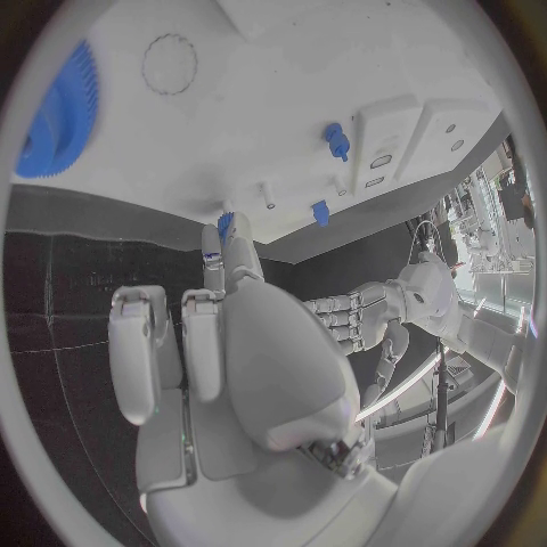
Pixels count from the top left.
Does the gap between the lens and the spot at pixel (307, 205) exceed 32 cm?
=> Nope.
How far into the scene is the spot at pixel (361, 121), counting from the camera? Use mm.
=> Approximately 84 mm.
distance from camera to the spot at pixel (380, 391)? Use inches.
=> Approximately 6.0 in.
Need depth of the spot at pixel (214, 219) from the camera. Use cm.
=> Approximately 17.3 cm.
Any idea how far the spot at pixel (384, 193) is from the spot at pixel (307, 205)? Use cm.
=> Approximately 15.2 cm.
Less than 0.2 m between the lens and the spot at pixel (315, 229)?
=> Nope.
